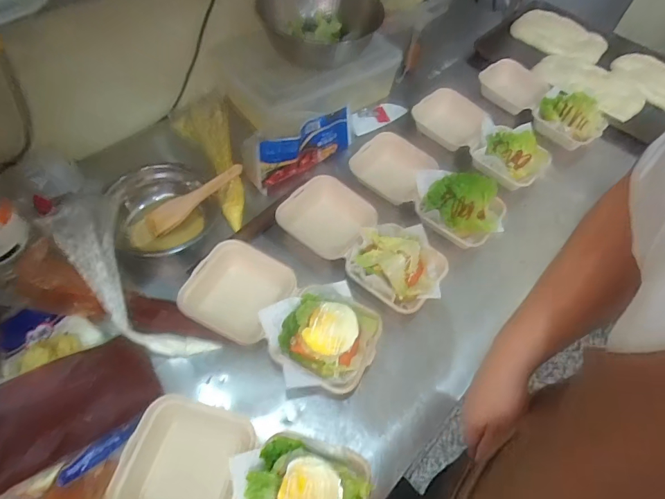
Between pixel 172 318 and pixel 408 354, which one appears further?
pixel 408 354

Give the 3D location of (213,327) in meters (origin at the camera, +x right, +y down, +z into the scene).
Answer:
(-0.179, 0.117, 0.632)

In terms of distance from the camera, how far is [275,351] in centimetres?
60.9

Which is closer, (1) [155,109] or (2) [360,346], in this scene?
(2) [360,346]

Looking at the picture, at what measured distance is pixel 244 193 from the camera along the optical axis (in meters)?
0.835

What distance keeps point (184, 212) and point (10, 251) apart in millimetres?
266

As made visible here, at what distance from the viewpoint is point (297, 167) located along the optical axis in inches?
33.54

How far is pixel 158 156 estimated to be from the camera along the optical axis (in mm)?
962

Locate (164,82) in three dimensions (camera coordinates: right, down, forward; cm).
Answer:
(-37.3, -37.2, 93.5)

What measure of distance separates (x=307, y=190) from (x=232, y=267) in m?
0.211

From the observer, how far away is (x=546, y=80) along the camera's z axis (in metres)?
1.157

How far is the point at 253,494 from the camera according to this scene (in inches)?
19.73

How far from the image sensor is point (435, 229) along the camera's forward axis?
0.793 metres

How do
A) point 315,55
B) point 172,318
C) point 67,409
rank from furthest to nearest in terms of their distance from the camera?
1. point 315,55
2. point 172,318
3. point 67,409

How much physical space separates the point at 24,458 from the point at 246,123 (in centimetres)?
71.3

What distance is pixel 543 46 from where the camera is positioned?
127.5 centimetres

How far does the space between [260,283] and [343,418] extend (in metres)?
0.256

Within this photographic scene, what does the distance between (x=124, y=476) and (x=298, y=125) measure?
729 millimetres

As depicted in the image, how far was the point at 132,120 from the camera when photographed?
101.0 cm

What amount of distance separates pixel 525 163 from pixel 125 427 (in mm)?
878

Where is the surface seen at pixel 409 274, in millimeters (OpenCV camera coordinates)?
(127, 42, 695)

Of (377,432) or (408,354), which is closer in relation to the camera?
(377,432)

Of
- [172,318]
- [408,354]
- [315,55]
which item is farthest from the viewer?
[315,55]
